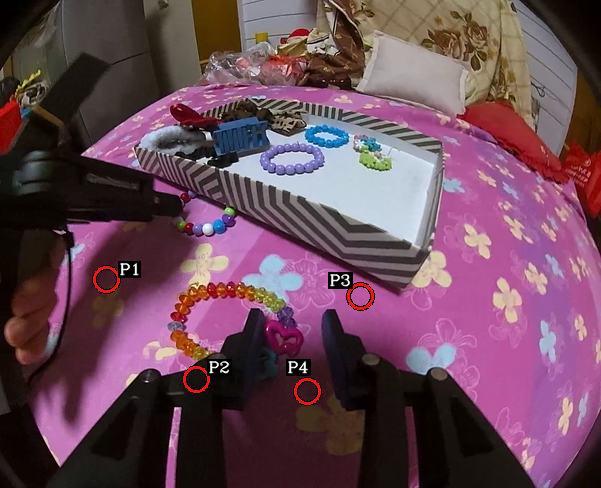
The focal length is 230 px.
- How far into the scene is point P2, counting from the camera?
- approx. 0.065 m
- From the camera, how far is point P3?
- approx. 0.139 m
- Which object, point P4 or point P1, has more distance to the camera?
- point P1
